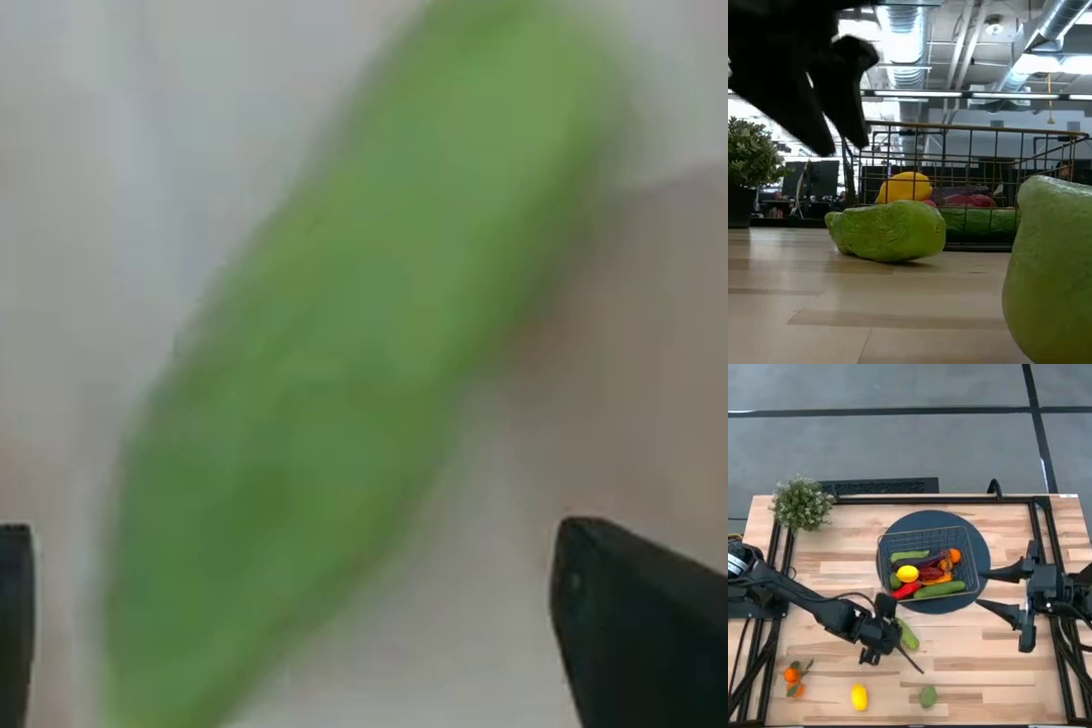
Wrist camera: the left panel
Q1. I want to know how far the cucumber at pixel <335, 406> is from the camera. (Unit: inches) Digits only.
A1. 6.0

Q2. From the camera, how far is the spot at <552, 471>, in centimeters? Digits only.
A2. 18.8

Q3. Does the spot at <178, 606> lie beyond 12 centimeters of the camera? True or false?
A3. True

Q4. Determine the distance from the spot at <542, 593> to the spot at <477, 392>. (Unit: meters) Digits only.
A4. 0.034

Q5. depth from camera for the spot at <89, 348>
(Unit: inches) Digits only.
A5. 8.0

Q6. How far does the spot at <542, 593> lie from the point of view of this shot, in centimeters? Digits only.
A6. 18.6

